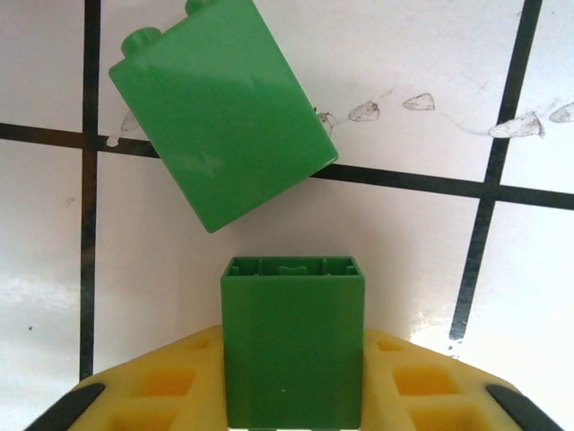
distance camera pixel (x=353, y=105)
Roughly is fine.
3 in
What depth would a depth sensor at the camera report for pixel (x=448, y=373)? Roughly is fine.
3 in
Pixel (x=370, y=321) — depth? Roughly is fine.
4 in
Estimate the camera's range to pixel (x=272, y=225). Roughly is fine.
4 in
Can you tell how far pixel (x=384, y=159) is from the camera? Roughly is fine.
3 in
Give me the range from the camera to pixel (x=150, y=345). Roughly is fine.
4 in
If I'm looking through this camera, how far away is pixel (x=45, y=243)? Roughly is fine.
4 in
